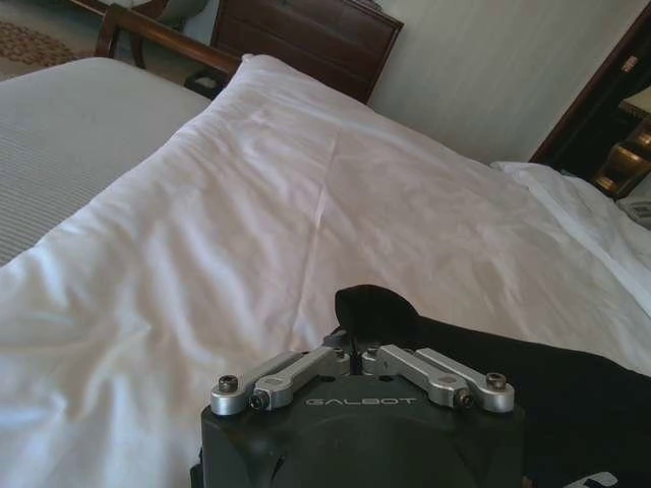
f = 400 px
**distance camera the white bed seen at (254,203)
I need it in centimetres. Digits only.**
63.8

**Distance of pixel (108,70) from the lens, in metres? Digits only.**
1.235

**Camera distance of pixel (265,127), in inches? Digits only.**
35.9

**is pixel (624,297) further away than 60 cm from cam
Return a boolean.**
True

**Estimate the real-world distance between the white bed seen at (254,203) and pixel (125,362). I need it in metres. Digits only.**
0.345

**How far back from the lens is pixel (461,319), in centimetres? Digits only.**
61.0

